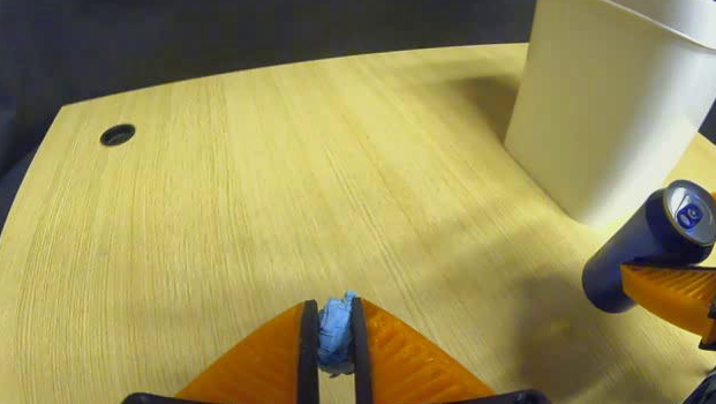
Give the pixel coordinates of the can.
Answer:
[647, 246]

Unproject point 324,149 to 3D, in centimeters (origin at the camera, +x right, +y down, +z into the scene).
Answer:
(-3.9, -6.9, 42.3)

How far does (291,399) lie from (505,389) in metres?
0.234

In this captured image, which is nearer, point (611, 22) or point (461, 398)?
point (461, 398)

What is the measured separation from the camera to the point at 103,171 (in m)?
0.365

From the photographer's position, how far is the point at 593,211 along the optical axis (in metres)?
0.334

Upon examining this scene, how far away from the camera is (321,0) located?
1.503 ft

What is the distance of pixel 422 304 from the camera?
293 mm

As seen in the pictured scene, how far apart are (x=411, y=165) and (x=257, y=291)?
23.1 centimetres

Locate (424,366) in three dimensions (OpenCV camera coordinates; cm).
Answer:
(2.0, 5.5, 9.6)

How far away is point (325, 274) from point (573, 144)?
281 millimetres

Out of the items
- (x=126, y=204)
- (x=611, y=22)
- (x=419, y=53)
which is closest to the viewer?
(x=611, y=22)

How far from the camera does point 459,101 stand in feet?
1.710

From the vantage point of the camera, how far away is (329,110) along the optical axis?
0.473 metres

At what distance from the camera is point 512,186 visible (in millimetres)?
400

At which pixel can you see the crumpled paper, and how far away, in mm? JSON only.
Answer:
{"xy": [336, 335], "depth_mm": 121}

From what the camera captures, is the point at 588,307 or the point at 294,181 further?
the point at 294,181

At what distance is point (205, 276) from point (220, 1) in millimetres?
396

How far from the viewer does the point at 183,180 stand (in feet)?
1.216
